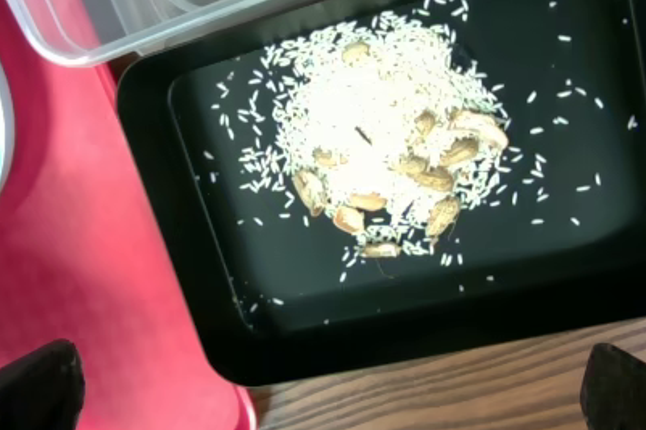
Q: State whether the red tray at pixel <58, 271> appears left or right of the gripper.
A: left
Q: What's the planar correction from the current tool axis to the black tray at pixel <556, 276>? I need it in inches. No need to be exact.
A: 5 in to the right, 4 in down
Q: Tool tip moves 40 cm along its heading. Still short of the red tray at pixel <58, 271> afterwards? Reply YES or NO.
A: NO
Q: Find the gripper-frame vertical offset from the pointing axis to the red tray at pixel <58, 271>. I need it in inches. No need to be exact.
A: 5 in down
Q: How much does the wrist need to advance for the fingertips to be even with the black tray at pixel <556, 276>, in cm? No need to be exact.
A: about 17 cm
